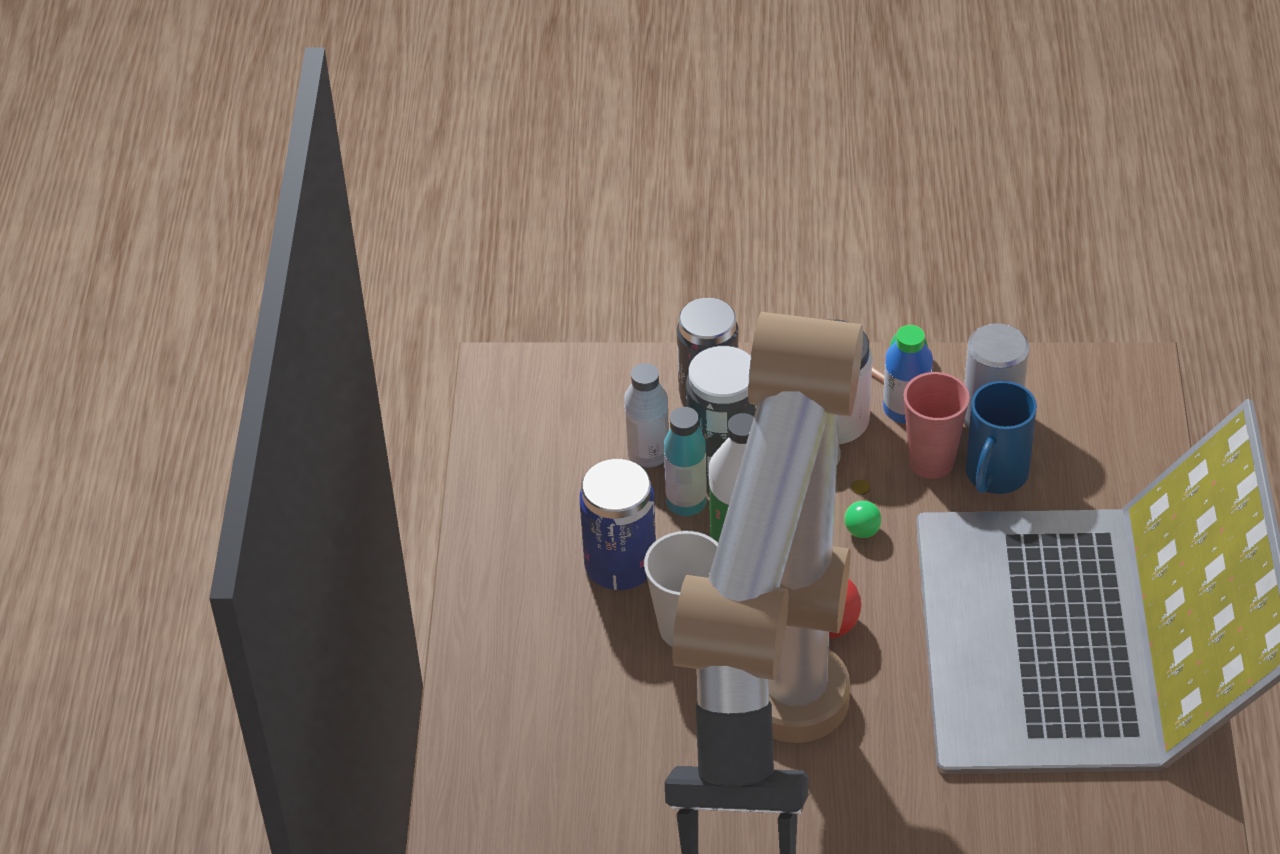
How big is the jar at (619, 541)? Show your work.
True size ≈ 14.3 cm
Edges: (613, 459), (623, 589)
Apparent size = sqrt((623 - 613)^2 + (589 - 459)^2) = 130 px
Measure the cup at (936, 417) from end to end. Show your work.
True size ≈ 11.6 cm
Edges: (936, 372), (936, 477)
Apparent size = 477 - 372 = 105 px
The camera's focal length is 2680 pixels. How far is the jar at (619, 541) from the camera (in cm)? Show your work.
Distance from the camera = focal length * true size / apparent size = 2680 * 14.3 / 130 = 294.8 cm
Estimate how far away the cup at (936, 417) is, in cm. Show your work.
Distance from the camera = focal length * true size / apparent size = 2680 * 11.6 / 105 = 296.1 cm
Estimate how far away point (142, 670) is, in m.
3.634
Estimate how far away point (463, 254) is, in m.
4.151
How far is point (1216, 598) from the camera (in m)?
2.668
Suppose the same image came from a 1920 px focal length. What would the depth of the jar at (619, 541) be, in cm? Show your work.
Distance from the camera = focal length * true size / apparent size = 1920 * 14.3 / 130 = 211.2 cm
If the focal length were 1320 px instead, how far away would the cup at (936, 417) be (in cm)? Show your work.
Distance from the camera = focal length * true size / apparent size = 1320 * 11.6 / 105 = 145.8 cm
